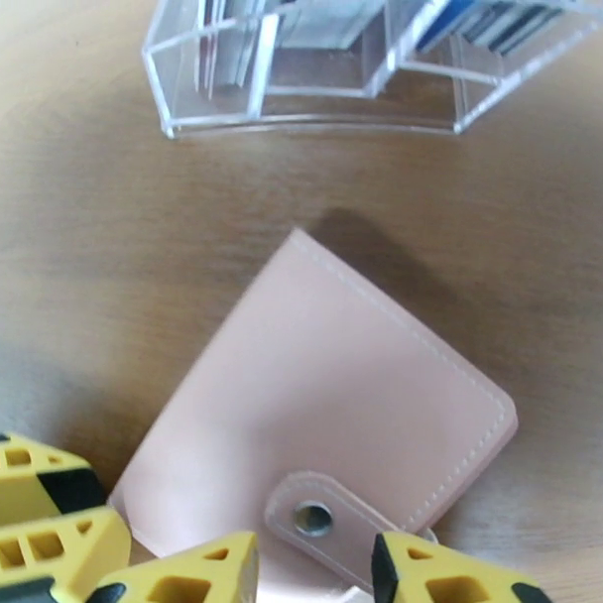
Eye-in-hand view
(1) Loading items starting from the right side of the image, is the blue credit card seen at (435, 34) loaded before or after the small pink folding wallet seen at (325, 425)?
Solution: Before
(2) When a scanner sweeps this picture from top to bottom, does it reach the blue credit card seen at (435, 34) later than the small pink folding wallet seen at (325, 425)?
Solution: No
